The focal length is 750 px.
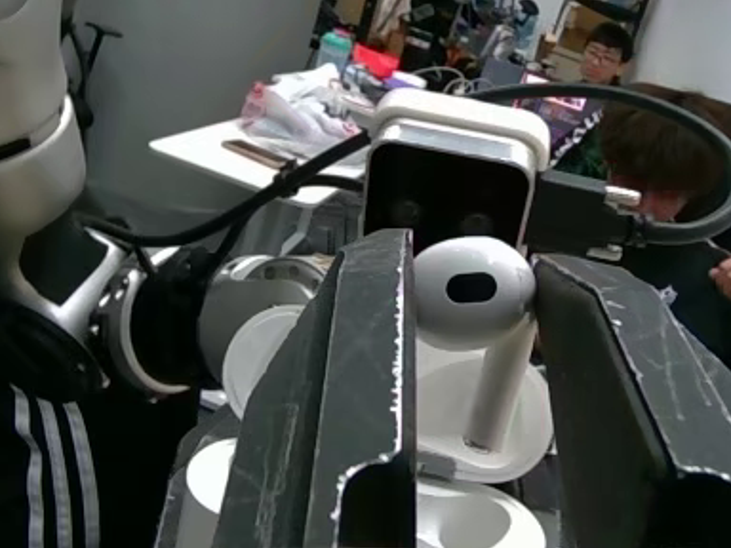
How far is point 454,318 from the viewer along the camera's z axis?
0.10m

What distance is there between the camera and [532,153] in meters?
0.18

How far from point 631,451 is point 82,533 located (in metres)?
0.66

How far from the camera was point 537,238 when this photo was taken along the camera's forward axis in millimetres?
192

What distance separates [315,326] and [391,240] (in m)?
0.02

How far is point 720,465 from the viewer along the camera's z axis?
60 mm

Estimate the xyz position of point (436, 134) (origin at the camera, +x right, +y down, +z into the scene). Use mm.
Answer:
(17, -33, 176)

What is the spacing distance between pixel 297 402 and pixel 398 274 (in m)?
0.02

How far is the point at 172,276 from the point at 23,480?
37.5cm

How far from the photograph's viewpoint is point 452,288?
0.10 m

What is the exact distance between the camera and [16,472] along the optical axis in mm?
629

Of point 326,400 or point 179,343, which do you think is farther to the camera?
point 179,343

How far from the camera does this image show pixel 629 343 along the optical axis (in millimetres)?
71

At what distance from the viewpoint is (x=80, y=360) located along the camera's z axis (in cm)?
34.3

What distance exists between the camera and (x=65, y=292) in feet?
1.10

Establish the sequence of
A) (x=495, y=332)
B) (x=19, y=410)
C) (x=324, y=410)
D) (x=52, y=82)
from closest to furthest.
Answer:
(x=324, y=410) < (x=495, y=332) < (x=52, y=82) < (x=19, y=410)

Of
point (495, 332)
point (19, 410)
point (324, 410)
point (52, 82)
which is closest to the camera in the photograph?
point (324, 410)

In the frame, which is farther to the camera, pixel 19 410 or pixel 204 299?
pixel 19 410

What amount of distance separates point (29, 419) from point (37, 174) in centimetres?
38.3

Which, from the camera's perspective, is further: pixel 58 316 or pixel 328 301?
pixel 58 316

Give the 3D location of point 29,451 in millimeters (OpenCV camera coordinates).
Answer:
(-262, 139, 621)

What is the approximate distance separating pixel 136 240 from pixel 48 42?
11.2 centimetres

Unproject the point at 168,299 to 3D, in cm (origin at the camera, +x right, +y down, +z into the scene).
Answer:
(-8.6, 1.1, 34.0)
